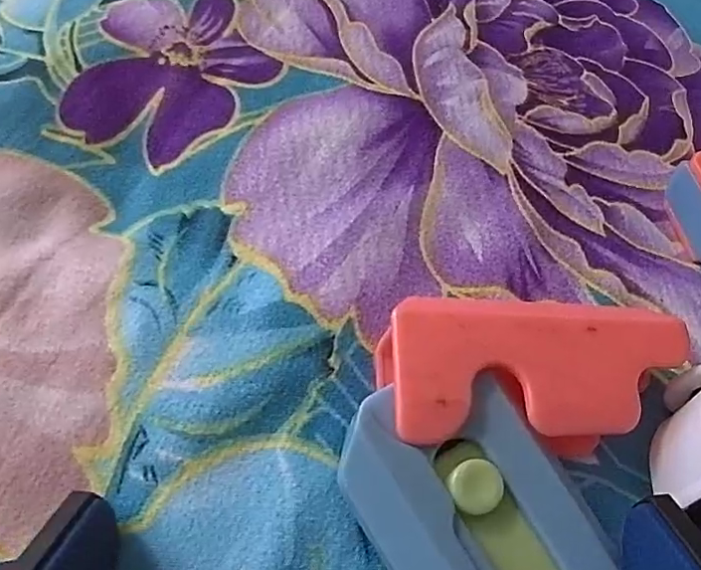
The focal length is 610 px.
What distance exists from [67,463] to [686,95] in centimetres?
22.9

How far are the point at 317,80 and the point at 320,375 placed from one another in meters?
0.093

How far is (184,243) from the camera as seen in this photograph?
0.467 feet

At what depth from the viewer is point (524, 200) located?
160 millimetres

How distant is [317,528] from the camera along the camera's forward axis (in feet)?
0.365

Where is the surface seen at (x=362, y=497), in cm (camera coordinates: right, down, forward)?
(0.2, 3.9, 10.7)

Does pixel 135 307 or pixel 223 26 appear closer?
pixel 135 307

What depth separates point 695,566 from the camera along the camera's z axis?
7.9cm

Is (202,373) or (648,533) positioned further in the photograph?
(202,373)

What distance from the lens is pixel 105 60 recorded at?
0.170 metres

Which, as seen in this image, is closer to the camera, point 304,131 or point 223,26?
point 304,131

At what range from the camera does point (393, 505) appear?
0.102m

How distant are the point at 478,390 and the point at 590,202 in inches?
3.25

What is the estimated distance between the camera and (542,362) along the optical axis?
0.110m

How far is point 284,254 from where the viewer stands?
0.471 ft

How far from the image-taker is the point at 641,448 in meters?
0.126

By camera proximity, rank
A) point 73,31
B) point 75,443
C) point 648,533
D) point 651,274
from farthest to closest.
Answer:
point 73,31 → point 651,274 → point 75,443 → point 648,533

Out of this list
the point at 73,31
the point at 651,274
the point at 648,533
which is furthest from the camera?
the point at 73,31

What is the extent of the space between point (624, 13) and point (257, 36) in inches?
5.96

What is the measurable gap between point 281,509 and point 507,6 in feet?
0.630

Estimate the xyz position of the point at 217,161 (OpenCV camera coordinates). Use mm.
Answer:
(-35, -33, 156)

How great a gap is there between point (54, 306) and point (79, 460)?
37mm

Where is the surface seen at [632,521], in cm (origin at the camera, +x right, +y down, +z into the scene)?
(5.3, 4.4, 10.0)
